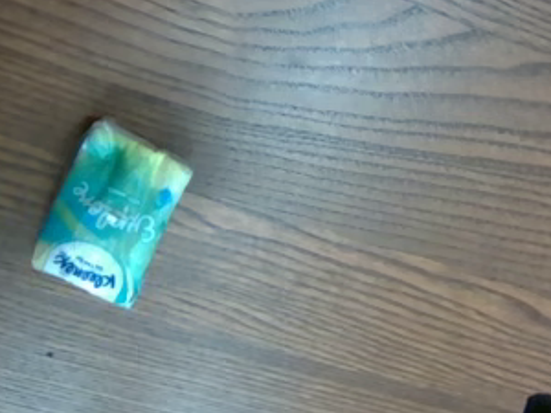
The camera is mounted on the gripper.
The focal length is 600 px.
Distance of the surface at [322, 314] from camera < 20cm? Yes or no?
No.

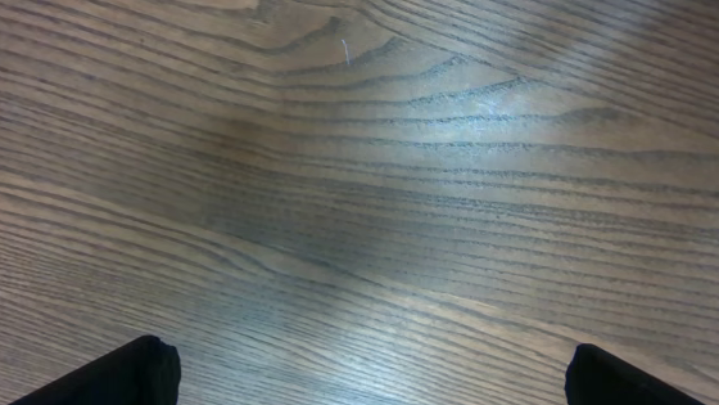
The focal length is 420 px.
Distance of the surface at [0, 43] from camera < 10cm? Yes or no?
No.

